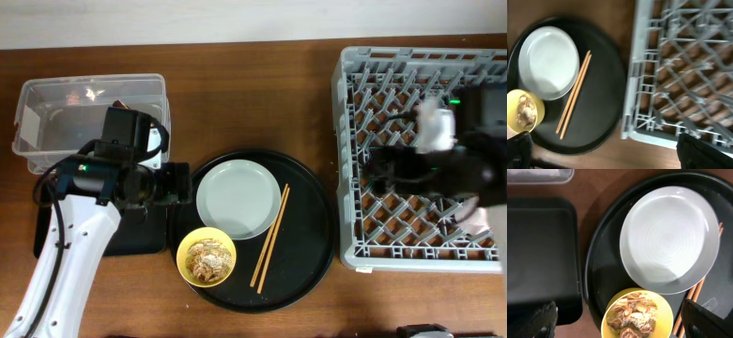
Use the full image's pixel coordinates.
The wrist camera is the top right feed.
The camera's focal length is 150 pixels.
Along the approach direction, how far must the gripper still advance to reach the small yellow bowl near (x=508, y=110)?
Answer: 0.288 metres
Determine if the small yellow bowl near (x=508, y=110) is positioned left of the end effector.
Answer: yes
